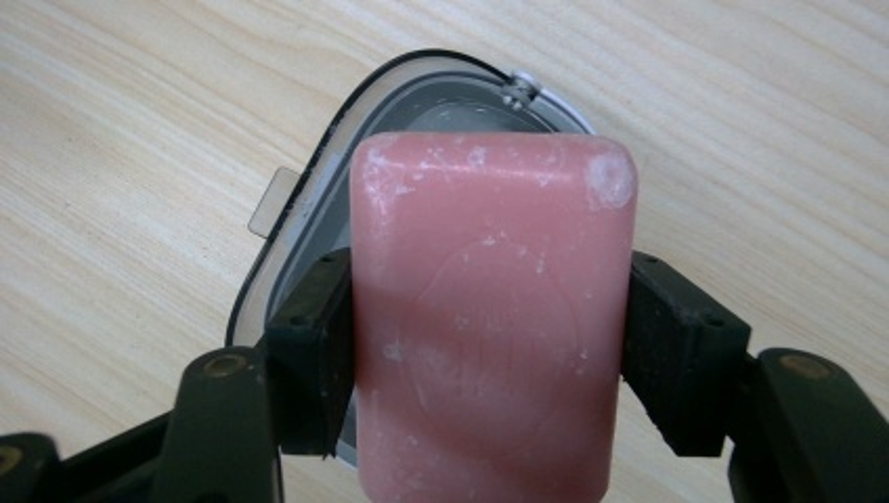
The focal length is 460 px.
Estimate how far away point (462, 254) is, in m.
0.08
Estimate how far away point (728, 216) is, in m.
0.17
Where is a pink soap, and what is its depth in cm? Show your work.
Pixel: (491, 214)
Endpoints: (357, 318), (623, 318)
Size in pixels = 623 - 357 = 266 px
Real size ≈ 4.8 cm
Depth = focal length · real size / size in pixels = 460 · 4.8 / 266 = 8.3 cm
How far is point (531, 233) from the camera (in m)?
0.08
